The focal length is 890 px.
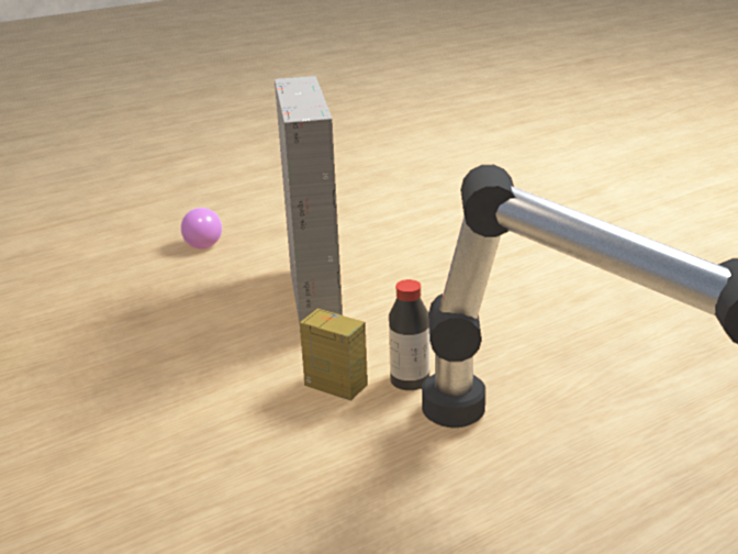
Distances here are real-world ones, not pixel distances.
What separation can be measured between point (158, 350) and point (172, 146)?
82.9cm

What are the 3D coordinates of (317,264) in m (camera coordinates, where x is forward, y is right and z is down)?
(1.146, -0.066, -0.016)

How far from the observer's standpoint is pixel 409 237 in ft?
4.773

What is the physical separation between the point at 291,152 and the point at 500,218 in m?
0.307

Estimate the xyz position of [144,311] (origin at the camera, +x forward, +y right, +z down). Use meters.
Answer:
(1.266, -0.320, 0.049)

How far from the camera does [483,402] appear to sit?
1007 millimetres

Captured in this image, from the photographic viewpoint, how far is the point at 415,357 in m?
1.050

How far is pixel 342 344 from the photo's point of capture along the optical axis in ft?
3.361

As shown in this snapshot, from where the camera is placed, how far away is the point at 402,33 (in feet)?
9.160

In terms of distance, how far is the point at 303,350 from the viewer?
41.80 inches

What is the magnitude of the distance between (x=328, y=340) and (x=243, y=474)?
184mm

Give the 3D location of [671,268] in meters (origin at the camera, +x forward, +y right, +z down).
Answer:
(0.787, 0.268, -0.007)

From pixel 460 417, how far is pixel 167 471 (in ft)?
1.067

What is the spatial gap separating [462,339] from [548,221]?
172mm

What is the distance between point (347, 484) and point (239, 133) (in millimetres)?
1195

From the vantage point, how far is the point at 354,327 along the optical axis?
1.032 m

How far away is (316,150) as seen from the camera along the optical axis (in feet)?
3.528

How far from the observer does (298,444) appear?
0.987 meters
